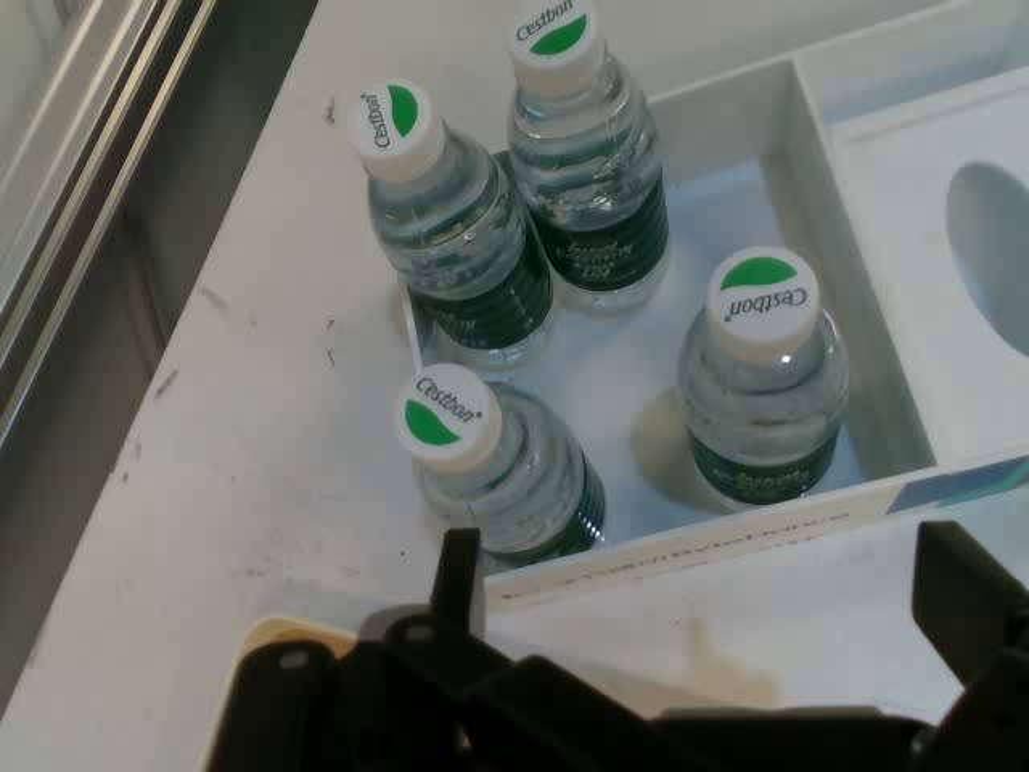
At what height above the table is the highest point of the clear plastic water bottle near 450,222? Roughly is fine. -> About 19 centimetres.
